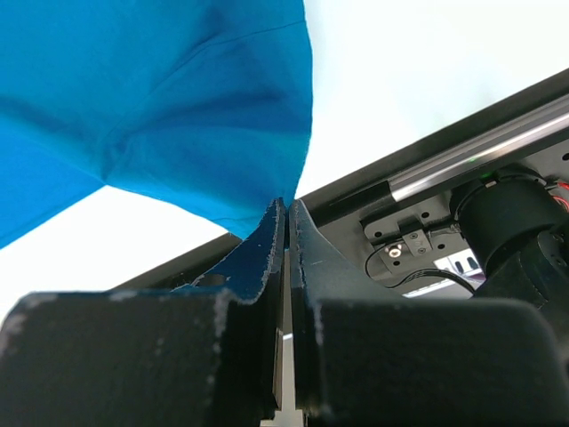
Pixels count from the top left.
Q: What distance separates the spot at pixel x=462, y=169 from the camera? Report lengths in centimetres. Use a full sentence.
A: The scene depth at the spot at pixel x=462, y=169 is 24.1 cm.
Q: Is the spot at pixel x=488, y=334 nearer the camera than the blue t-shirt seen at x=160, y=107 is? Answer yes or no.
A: yes
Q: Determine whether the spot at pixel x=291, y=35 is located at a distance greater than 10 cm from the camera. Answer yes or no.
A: yes
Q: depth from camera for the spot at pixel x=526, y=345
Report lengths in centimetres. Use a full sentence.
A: Looking through the camera, the spot at pixel x=526, y=345 is about 3.4 cm away.
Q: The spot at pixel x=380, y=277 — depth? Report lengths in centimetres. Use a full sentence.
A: The spot at pixel x=380, y=277 lies at roughly 30.6 cm from the camera.
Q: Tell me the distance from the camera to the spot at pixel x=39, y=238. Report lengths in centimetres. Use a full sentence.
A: Measured from the camera, the spot at pixel x=39, y=238 is 28.7 cm away.
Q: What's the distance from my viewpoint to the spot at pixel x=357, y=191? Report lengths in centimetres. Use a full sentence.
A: In this image, the depth of the spot at pixel x=357, y=191 is roughly 26.5 cm.
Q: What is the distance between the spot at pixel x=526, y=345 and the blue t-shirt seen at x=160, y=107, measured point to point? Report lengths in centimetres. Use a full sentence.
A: The blue t-shirt seen at x=160, y=107 lies at a distance from the spot at pixel x=526, y=345 of about 24.6 cm.
